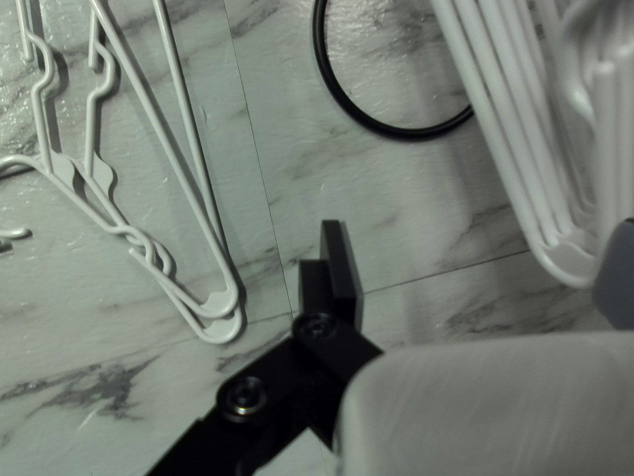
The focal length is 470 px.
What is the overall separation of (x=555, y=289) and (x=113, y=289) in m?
0.379

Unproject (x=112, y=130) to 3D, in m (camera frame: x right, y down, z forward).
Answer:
(-0.145, -0.076, 0.320)

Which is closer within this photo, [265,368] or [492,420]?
[492,420]

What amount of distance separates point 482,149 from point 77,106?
316 mm

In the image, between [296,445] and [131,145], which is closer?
[131,145]

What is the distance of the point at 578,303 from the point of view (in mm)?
449

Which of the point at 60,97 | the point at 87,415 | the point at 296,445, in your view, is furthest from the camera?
the point at 296,445

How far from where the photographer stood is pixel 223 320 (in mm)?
356

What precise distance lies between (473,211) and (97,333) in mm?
317

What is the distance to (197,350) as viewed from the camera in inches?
14.03

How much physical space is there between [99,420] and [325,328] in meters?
0.316

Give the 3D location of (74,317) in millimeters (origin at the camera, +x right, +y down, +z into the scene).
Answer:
(-177, 59, 328)

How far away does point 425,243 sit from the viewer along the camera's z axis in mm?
398

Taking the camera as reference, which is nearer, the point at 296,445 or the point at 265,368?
the point at 265,368

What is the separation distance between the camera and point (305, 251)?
14.58 inches

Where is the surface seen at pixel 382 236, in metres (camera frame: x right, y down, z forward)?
(0.053, -0.001, 0.387)

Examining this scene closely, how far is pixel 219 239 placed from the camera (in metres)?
0.346

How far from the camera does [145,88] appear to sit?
32.3cm

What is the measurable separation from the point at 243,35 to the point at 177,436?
1.019ft

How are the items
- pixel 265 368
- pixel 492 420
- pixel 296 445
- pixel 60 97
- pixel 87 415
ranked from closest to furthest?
pixel 492 420 → pixel 265 368 → pixel 60 97 → pixel 87 415 → pixel 296 445

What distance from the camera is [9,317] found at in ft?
1.034

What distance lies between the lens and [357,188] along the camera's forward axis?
0.376m

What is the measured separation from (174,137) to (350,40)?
15.2cm
